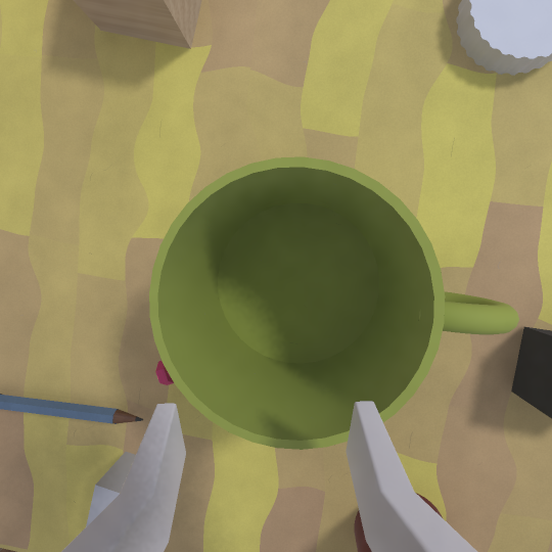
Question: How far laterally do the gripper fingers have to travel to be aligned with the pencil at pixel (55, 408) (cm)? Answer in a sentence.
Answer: I need to move sideways to line up with the pencil at pixel (55, 408), and the move is 12.1 cm left.

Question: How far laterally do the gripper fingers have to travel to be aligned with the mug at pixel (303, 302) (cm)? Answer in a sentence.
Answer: I need to move sideways to line up with the mug at pixel (303, 302), and the move is 2.1 cm right.

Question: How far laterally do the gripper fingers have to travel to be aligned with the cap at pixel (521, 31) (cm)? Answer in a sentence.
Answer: I need to move sideways to line up with the cap at pixel (521, 31), and the move is 11.6 cm right.

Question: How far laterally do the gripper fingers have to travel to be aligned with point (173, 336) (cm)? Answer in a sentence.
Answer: I need to move sideways to line up with point (173, 336), and the move is 3.2 cm left.

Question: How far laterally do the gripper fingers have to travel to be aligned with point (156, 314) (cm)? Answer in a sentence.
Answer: I need to move sideways to line up with point (156, 314), and the move is 3.5 cm left.

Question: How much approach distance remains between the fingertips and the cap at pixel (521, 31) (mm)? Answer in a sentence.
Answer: Along the tool axis, the cap at pixel (521, 31) sits beyond the tool tip by 134 mm.

